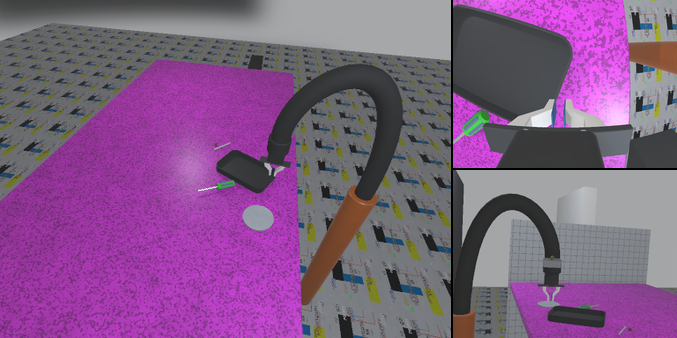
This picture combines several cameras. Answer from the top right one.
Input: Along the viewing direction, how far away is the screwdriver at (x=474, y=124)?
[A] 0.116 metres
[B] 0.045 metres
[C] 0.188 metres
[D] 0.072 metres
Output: [C]
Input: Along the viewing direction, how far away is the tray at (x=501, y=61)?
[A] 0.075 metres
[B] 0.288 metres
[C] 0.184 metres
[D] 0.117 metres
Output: [C]
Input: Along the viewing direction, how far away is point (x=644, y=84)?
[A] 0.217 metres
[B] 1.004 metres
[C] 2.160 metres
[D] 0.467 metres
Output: [B]
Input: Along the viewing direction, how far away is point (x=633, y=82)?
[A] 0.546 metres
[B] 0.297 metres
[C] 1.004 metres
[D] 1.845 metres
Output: [C]
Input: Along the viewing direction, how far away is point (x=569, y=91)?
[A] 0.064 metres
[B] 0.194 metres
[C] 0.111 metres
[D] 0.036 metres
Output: [B]
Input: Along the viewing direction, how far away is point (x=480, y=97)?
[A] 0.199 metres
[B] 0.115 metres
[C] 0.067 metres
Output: [A]
